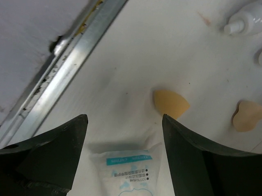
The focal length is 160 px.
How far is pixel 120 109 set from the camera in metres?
0.228

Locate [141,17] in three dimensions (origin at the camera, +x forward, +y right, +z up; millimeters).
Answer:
(214, 14, 107)

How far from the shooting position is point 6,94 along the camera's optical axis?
18.6cm

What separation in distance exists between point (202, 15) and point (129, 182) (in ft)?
0.844

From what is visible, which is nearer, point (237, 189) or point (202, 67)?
point (237, 189)

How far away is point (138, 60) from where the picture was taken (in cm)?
22.3

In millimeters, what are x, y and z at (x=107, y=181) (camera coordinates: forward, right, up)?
(203, -30, -107)

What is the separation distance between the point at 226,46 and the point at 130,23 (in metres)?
0.160

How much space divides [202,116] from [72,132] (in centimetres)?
22.3

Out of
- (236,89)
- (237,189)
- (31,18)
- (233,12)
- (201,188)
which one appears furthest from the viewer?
(236,89)

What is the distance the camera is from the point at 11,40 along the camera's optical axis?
17.8 centimetres

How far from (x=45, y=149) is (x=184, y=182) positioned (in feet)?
0.249

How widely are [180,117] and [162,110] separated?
55 mm

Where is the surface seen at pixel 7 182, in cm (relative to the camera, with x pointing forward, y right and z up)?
(5.9, -4.6, -3.2)

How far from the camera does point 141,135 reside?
9.60 inches

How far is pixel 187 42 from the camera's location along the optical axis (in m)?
0.238

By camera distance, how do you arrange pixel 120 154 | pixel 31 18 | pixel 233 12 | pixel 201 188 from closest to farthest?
1. pixel 201 188
2. pixel 31 18
3. pixel 120 154
4. pixel 233 12

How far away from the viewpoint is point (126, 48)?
0.710 feet

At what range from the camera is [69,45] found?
20.0cm

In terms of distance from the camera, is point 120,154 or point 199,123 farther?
point 199,123

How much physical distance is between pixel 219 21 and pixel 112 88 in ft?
0.639

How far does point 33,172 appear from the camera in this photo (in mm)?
69

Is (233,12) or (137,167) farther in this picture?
(233,12)
